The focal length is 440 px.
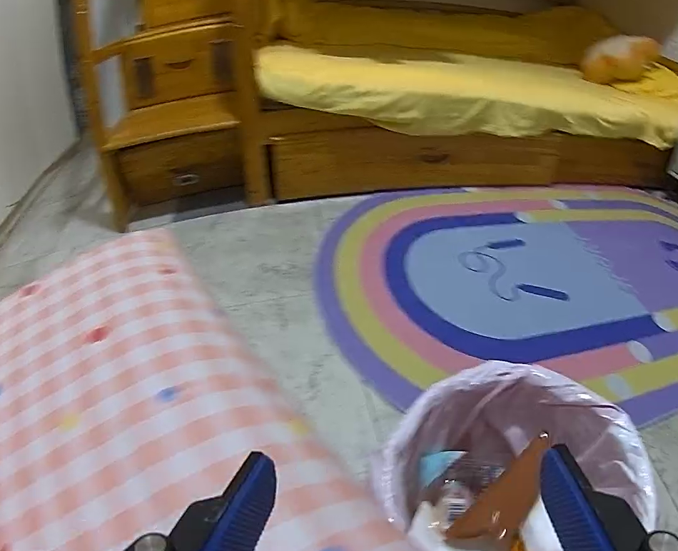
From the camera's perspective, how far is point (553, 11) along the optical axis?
6.902 ft

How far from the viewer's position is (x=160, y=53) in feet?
4.16

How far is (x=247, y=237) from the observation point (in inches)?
46.05

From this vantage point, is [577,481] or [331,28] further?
[331,28]

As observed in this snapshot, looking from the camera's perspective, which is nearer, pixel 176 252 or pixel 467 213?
pixel 176 252

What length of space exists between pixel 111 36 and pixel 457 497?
2741 millimetres

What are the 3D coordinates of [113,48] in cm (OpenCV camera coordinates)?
(-72.8, -73.4, 112.4)

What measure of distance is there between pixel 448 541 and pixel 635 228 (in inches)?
49.69

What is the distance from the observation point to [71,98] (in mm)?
1926

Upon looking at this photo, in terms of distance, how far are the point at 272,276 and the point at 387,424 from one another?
1.552ft

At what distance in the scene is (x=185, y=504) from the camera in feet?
0.58

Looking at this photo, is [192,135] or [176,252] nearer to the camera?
[176,252]

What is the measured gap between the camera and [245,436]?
214mm

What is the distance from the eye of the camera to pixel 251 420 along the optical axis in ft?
0.74

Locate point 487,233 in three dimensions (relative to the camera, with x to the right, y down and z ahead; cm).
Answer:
(39.7, -12.2, 114.2)

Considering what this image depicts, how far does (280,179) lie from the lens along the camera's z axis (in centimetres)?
125.7

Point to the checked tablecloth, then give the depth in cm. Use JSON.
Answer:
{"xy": [51, 437], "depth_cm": 20.9}

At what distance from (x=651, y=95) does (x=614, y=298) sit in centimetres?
118.6
